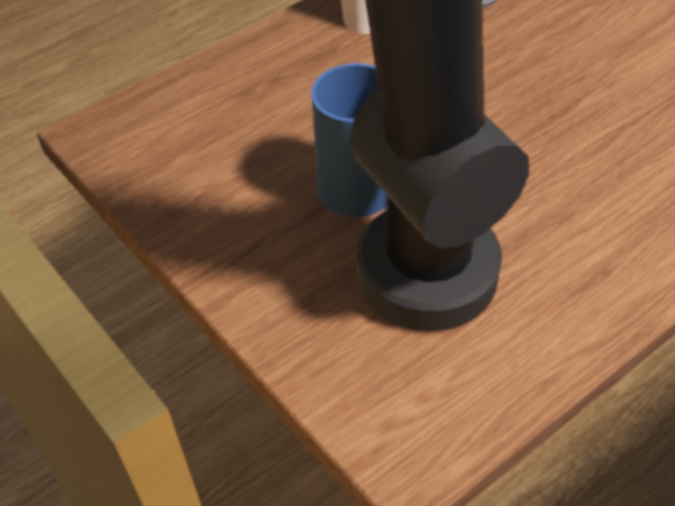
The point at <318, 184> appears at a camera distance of 784 mm.
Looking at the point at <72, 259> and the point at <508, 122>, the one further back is the point at <72, 259>.
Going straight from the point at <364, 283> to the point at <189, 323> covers 897 mm.
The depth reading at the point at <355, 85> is 757 mm.
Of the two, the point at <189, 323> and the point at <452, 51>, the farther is the point at <189, 323>.
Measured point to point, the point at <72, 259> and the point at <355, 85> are 1036 mm apart.
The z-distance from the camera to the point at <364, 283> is 702 mm.
